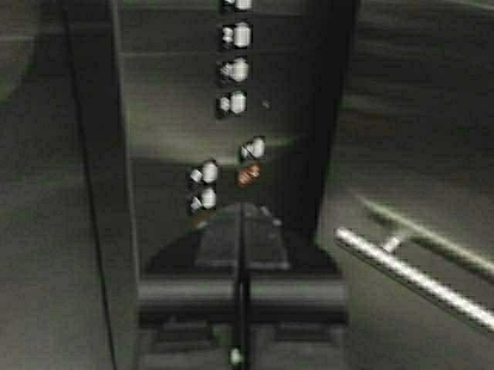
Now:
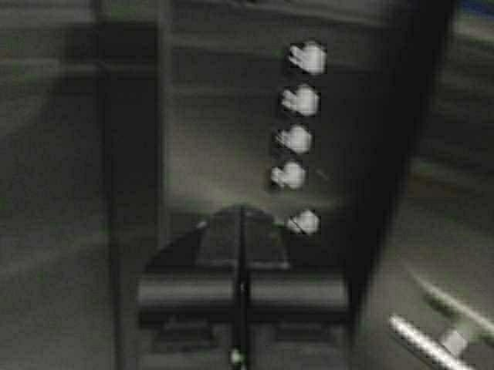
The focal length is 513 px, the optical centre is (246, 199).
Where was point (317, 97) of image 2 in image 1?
[252, 31]
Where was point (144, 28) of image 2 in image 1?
out of view
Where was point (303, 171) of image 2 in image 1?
[247, 100]
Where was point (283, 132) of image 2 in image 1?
[224, 63]
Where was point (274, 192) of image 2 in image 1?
[222, 118]
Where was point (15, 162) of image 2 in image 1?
out of view
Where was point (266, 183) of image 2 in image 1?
[214, 110]
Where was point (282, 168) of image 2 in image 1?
[227, 96]
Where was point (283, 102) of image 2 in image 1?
[220, 35]
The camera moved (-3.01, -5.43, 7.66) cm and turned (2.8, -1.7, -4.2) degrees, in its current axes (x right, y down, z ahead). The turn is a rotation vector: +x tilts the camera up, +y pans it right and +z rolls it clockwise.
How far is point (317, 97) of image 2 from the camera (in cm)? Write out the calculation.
Match in image 1: (252, 31)
Lens distortion: small
Corrected for the turn = (252, 31) rotated by (-2.8, 1.7, 4.2) degrees = (278, 60)
Disparity in x = 278 − 317 = -39 px
Pixels from centre = 278 − 246 = 32 px
Depth = (focal length × move right − pixels from centre × move ahead) ÷ disparity = (513 × (-3.01) − 32 × 7.66) ÷ (-39) = (-1544.13 − 245.12) ÷ (-39) = -1789.25 ÷ (-39) = 45.9 cm
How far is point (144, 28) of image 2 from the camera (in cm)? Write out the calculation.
Match in image 1: out of view, so can't triangulate
Depth ≈ 32.4 cm
